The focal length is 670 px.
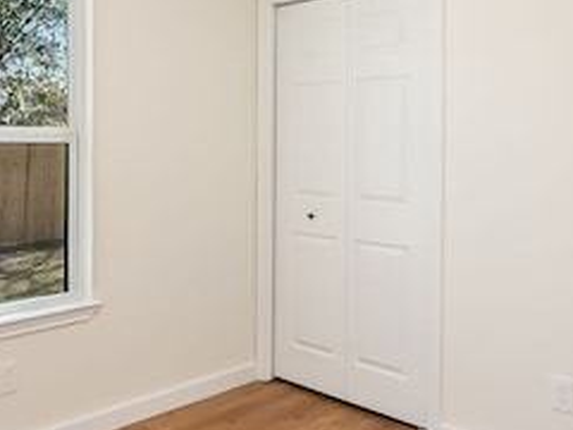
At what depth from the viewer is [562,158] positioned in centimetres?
275

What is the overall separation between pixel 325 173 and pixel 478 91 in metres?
0.92

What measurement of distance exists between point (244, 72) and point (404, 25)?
35.6 inches

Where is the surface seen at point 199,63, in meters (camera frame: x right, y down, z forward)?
(-0.46, -0.78, 3.37)

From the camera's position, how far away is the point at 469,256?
9.90 feet

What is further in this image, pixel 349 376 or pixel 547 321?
pixel 349 376

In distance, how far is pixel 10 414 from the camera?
270 centimetres

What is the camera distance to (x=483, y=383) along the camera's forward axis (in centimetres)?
303

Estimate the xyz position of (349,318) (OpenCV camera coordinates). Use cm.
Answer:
(30, 51, 355)

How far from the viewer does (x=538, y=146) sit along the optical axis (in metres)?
2.81

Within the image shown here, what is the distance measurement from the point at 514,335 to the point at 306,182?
49.7 inches

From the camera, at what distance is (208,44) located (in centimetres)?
341

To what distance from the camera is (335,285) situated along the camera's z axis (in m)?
3.60

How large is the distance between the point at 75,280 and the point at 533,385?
1.96 metres

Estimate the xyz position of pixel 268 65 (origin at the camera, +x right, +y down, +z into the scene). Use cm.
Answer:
(-11, -83, 367)

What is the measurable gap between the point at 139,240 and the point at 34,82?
89 cm

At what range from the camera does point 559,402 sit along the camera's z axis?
2834mm

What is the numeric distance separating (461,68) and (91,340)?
2.02 meters

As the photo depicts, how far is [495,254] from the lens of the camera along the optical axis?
2.95 meters

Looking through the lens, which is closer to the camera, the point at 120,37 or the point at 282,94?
the point at 120,37

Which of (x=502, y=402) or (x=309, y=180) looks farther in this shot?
(x=309, y=180)
